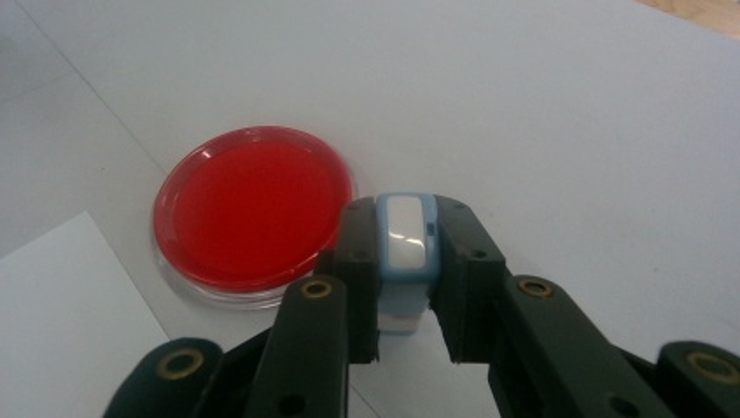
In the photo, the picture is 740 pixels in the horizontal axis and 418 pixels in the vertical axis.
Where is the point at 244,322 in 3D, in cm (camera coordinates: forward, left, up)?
(13.5, 4.5, -4.1)

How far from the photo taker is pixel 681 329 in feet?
0.442

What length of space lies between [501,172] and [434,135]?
0.119 ft

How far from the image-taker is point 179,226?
14.1 cm

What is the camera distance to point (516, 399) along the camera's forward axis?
0.065 m

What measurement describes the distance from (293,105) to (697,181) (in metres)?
0.194

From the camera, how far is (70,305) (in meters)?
0.138

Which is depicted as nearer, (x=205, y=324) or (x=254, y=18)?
(x=205, y=324)

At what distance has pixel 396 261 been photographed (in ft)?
0.273

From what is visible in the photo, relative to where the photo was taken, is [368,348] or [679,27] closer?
[368,348]

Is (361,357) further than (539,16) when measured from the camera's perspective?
No

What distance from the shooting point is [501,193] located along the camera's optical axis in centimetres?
16.7

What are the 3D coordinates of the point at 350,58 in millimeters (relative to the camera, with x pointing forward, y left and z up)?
(219, 11, 87)

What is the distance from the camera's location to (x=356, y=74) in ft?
0.693

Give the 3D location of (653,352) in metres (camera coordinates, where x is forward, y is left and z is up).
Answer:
(0.131, -0.098, -0.050)

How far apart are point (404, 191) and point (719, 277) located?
12.6 cm

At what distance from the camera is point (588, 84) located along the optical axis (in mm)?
207

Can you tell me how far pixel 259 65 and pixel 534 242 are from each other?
0.172 m

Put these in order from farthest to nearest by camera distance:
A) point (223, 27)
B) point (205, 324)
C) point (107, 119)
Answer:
point (223, 27) → point (107, 119) → point (205, 324)

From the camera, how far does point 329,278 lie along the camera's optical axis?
0.239ft

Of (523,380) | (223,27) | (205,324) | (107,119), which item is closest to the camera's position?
(523,380)

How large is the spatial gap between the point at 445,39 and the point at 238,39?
12.5 cm

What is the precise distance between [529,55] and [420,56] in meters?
0.064
